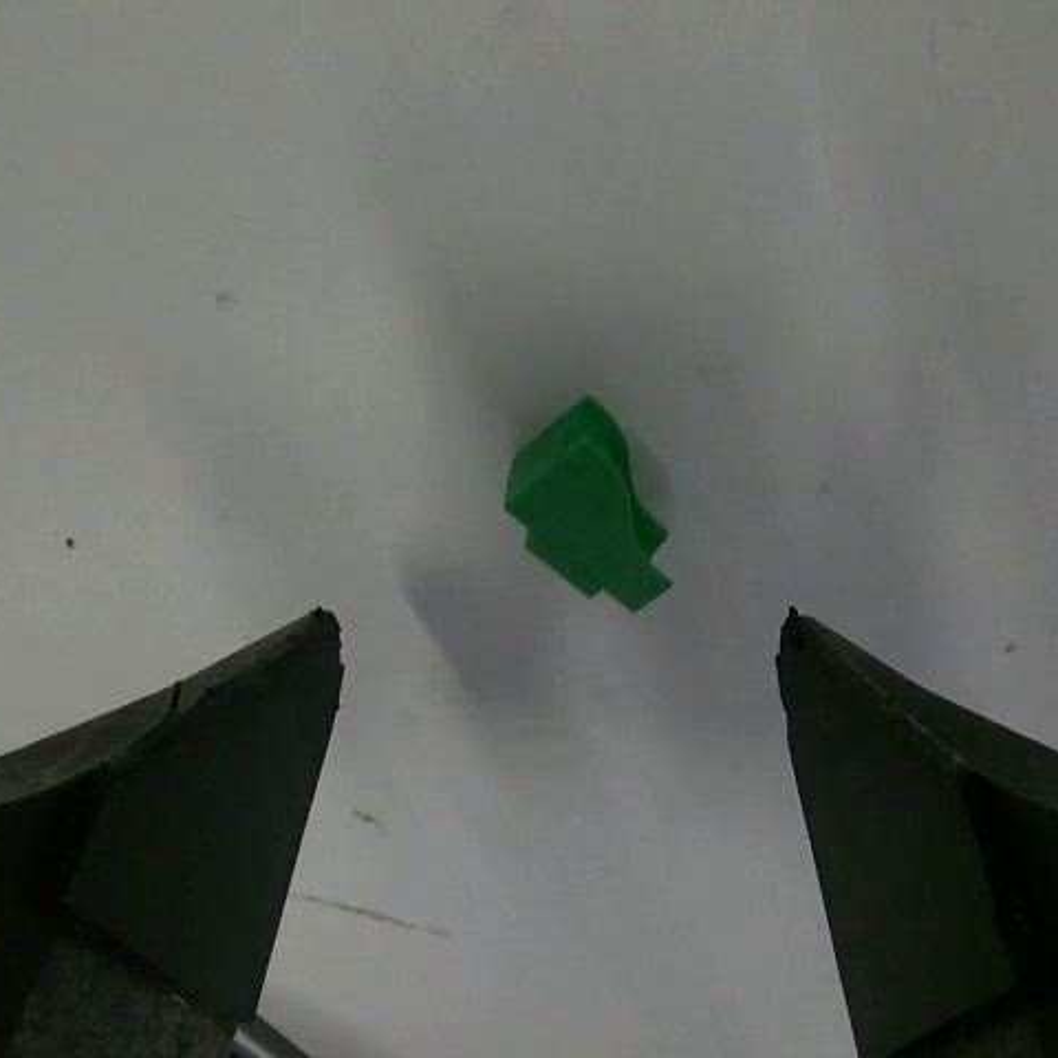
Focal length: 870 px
<question>Not the length, the width: how wide is the small green lego? Answer in cm. Return JSON.</question>
<answer>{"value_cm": 2.1}</answer>
<question>Measure the small green lego for me, longest side. Answer in cm. Return JSON.</question>
<answer>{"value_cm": 3.5}</answer>
